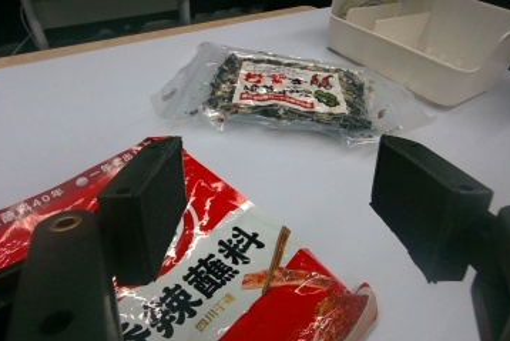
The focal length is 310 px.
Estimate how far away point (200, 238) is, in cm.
20.7
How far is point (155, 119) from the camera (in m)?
0.306
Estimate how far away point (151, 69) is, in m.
0.379
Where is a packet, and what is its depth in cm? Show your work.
Position in the image: (268, 89)
Edges: (173, 79), (426, 121)
Size in the image = sqrt((426 - 173)^2 + (121 - 79)^2) = 256 px
Physical size ≈ 27.5 cm
Depth = focal length * physical size / size in the image = 310 * 27.5 / 256 = 33.3 cm
